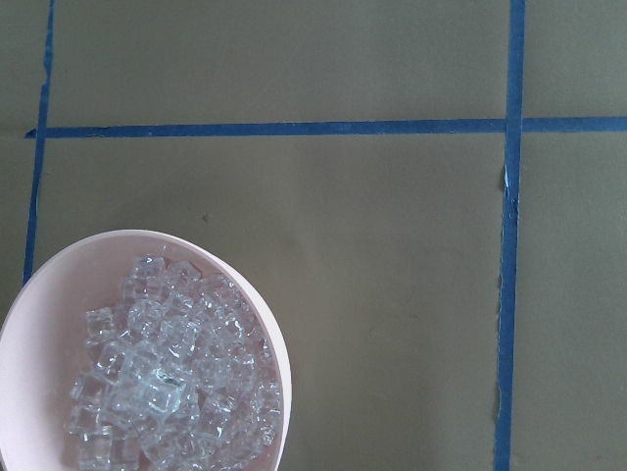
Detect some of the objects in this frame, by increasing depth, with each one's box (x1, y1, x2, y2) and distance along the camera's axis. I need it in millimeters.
clear plastic ice cube: [141, 376, 184, 414]; 302 mm
clear plastic ice cube: [159, 317, 200, 361]; 319 mm
clear plastic ice cube: [121, 341, 161, 381]; 321 mm
pink bowl: [0, 230, 291, 471]; 323 mm
clear plastic ice cube: [165, 291, 194, 317]; 327 mm
clear plastic ice cube: [130, 256, 166, 278]; 329 mm
clear plastic ice cube: [166, 261, 201, 288]; 330 mm
clear plastic ice cube: [127, 299, 165, 340]; 330 mm
clear plastic ice cube: [78, 426, 112, 471]; 331 mm
clear plastic ice cube: [95, 341, 125, 382]; 332 mm
clear plastic ice cube: [67, 404, 100, 435]; 334 mm
clear plastic ice cube: [70, 371, 110, 406]; 336 mm
clear plastic ice cube: [84, 337, 114, 362]; 341 mm
clear plastic ice cube: [85, 307, 116, 338]; 343 mm

